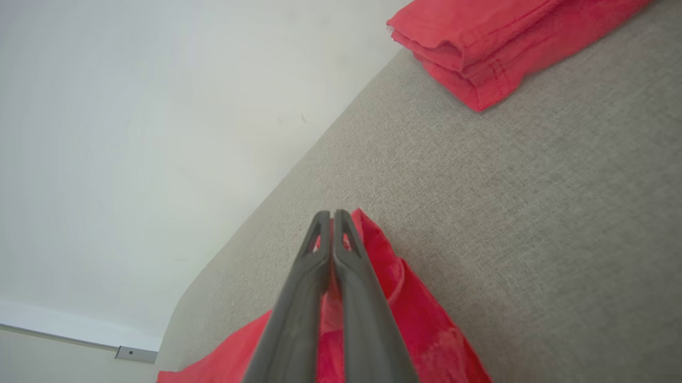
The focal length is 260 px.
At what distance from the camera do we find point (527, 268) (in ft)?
0.38

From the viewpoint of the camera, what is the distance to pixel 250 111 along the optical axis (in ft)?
1.72

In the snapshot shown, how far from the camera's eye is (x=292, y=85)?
50.3 centimetres

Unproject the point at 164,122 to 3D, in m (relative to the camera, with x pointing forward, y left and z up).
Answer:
(0.520, 0.353, 0.181)

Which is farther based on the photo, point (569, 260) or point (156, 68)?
point (156, 68)

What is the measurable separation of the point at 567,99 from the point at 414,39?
4.63 inches

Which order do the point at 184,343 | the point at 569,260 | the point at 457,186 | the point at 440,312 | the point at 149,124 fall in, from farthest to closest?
the point at 149,124 → the point at 184,343 → the point at 457,186 → the point at 440,312 → the point at 569,260

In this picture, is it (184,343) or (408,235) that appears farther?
(184,343)

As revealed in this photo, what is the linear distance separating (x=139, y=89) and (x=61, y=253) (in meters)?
0.56

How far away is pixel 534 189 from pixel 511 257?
0.04 metres

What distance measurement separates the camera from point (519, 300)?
0.372 ft

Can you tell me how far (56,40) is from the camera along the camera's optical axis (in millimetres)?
413

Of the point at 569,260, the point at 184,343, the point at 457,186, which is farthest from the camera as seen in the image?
the point at 184,343

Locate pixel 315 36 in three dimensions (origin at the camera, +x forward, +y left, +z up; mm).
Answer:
(457, 44, 311)

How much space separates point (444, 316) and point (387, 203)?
93mm

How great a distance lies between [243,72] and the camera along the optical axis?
481 millimetres

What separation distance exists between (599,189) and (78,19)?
691mm

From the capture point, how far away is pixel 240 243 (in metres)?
0.44

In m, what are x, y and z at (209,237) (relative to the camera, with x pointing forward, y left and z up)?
(0.709, 0.357, -0.068)

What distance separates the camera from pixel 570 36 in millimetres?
138

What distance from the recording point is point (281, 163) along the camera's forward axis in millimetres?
601

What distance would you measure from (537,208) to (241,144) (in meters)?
0.56
